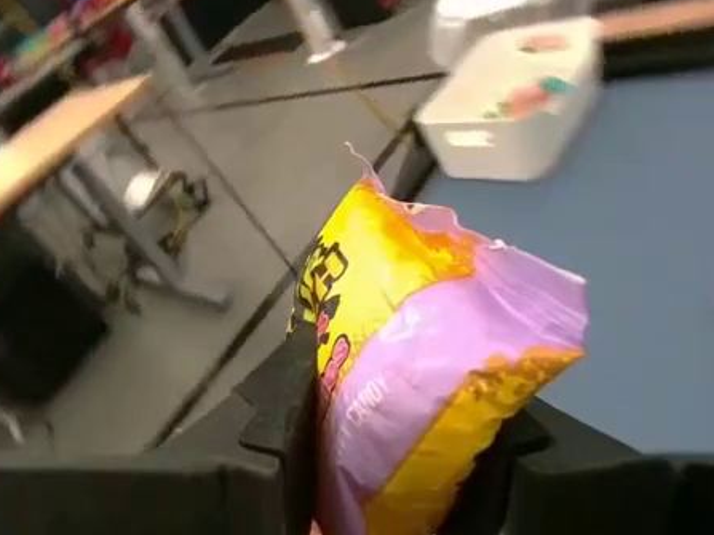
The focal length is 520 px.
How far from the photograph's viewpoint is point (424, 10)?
3811 millimetres

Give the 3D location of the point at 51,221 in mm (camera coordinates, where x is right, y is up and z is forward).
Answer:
(-1734, 263, 2793)

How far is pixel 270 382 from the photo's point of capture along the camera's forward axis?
3.00 inches

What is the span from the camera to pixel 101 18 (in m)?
3.656

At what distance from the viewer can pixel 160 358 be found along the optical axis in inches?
81.68

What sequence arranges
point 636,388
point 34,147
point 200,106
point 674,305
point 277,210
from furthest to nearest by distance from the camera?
point 200,106, point 277,210, point 34,147, point 674,305, point 636,388

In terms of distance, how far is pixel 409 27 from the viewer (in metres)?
3.682

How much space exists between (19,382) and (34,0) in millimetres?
1805

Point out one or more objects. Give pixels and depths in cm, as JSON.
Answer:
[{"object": "yellow packet", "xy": [422, 372], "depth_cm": 6.7}]

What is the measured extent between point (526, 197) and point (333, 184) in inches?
80.28

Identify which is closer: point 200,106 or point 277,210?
point 277,210

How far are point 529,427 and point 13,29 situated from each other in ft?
9.954

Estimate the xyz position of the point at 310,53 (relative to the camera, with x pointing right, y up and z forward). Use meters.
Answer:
(-0.383, 1.741, 4.179)

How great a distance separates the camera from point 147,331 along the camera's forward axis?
2.265 metres

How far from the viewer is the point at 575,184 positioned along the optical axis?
524 mm

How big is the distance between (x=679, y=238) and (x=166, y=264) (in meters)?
2.147

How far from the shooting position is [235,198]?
2.867 m

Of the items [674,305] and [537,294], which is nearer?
[537,294]
